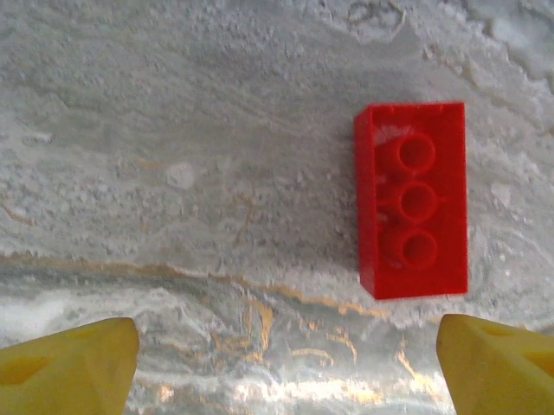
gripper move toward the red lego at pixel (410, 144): right 0.04 metres / up 0.04 metres / forward 0.04 metres
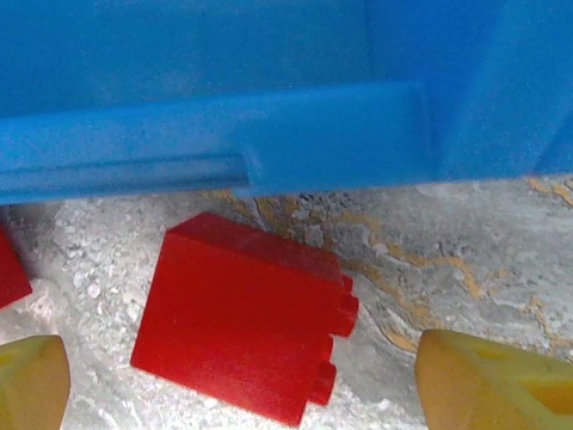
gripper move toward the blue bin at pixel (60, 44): left 0.05 metres / up 0.05 metres / forward 0.06 metres
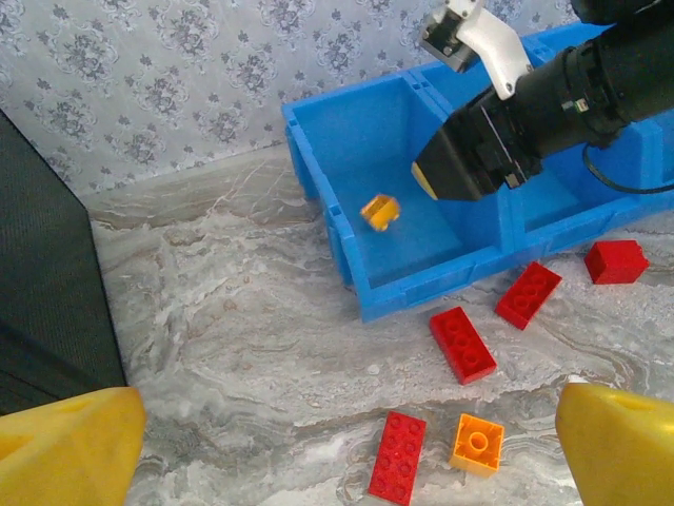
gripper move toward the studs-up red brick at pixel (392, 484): right 0.04 metres / down 0.22 metres / forward 0.14 metres
